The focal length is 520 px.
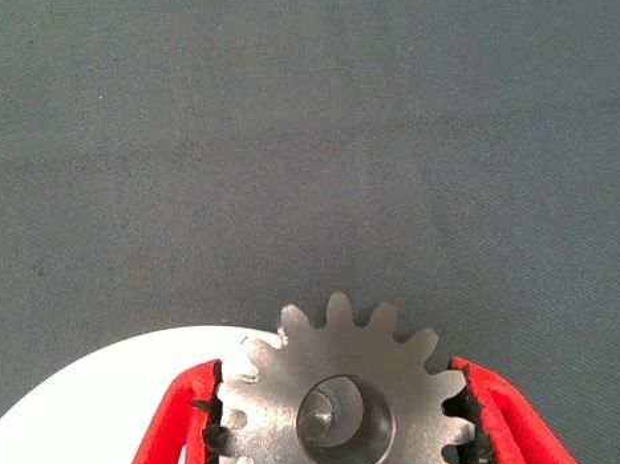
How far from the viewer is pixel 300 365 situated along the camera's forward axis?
0.269ft

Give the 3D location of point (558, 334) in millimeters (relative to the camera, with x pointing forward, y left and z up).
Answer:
(154, -73, -30)

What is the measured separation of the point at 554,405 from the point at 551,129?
8.5 centimetres

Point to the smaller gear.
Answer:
(345, 439)

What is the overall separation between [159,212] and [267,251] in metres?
0.03

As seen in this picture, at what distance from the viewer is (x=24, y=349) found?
0.435ft

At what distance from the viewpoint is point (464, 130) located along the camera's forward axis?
6.46 inches

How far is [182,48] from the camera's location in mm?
157

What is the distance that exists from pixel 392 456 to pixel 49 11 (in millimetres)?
156

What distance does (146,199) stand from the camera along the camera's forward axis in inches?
5.73

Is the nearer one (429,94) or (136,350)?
(136,350)

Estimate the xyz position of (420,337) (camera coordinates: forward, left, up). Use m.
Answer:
(0.086, -0.018, -0.017)

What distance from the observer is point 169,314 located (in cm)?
14.0

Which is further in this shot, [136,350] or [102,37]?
[102,37]

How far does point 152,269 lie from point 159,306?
0.01 meters

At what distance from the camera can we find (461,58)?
0.558ft

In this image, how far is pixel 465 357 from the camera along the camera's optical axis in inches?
5.86

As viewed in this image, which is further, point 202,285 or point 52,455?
point 202,285
